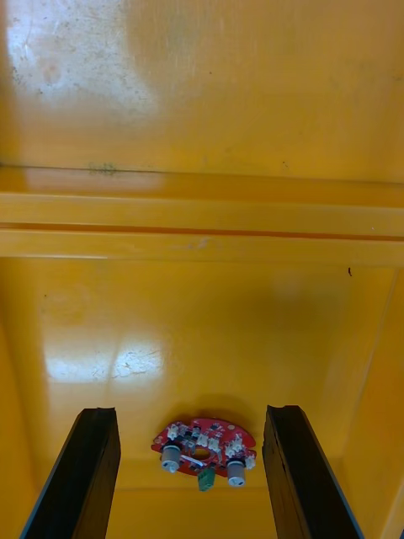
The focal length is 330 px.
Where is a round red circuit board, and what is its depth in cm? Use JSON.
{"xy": [218, 442], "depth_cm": 29.3}
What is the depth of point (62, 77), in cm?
19.8
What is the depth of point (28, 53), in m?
0.193
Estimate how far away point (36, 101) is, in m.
0.202
